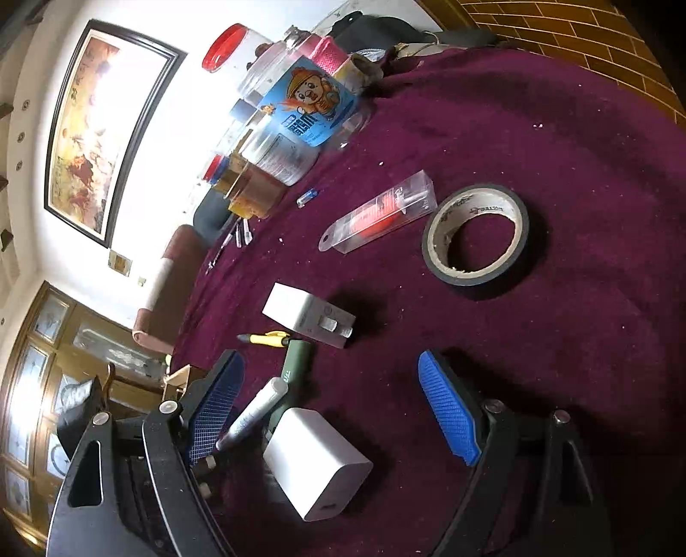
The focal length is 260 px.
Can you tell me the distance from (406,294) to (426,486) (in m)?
0.10

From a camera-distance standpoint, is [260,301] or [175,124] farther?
[175,124]

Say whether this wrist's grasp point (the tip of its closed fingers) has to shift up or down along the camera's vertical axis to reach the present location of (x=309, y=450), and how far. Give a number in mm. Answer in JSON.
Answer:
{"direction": "down", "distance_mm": 49}

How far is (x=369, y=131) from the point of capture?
27.3 cm

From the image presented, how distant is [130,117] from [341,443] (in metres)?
2.10

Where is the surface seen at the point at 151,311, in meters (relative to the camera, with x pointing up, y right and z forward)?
(-0.182, -1.063, 1.319)

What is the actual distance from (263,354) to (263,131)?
30.3 cm

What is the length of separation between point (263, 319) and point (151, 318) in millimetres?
1430

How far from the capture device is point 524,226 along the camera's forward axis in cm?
8.8

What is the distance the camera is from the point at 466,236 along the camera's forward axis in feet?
0.42

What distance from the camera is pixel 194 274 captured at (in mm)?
1674

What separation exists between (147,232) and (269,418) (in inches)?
92.59

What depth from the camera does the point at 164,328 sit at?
1341 millimetres

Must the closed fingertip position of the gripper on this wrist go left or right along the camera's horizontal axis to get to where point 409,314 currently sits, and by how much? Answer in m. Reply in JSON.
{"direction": "right", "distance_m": 0.043}

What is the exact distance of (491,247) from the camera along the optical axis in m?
0.11

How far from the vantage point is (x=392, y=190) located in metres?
0.17

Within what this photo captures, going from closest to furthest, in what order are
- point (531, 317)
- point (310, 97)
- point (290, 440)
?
point (531, 317)
point (290, 440)
point (310, 97)

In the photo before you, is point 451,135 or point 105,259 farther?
point 105,259

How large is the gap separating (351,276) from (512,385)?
0.13 metres

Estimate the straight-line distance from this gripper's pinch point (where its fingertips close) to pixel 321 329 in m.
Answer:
0.03

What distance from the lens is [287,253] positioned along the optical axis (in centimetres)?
30.2

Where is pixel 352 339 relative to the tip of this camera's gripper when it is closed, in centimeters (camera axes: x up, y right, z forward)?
(0.0, 1.4, 3.5)

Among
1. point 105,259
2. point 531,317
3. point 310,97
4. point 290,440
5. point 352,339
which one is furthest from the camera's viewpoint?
point 105,259

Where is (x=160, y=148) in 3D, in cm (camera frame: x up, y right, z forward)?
(92.3, -117.8, 138.7)

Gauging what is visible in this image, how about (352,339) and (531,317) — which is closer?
(531,317)

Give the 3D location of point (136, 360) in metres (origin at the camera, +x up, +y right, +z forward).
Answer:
(-1.011, -2.474, 2.614)

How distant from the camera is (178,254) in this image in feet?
5.40
